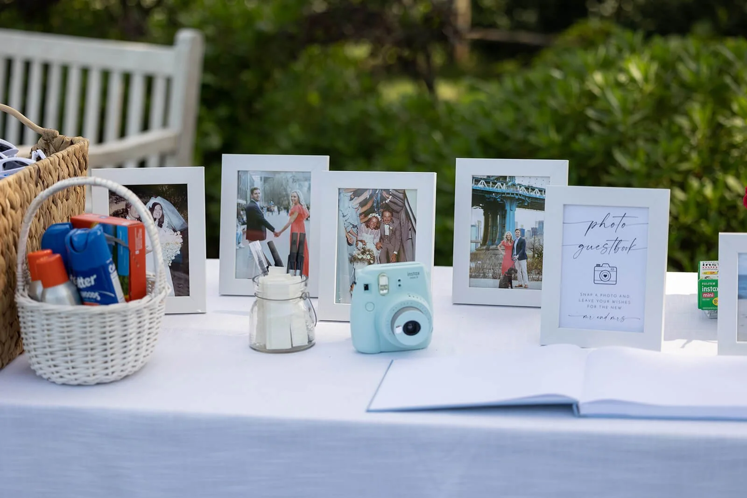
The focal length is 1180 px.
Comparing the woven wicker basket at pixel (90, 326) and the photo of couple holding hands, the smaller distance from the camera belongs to the woven wicker basket.
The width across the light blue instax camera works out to 0.4 feet.
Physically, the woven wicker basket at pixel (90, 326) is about 0.8 feet in length.
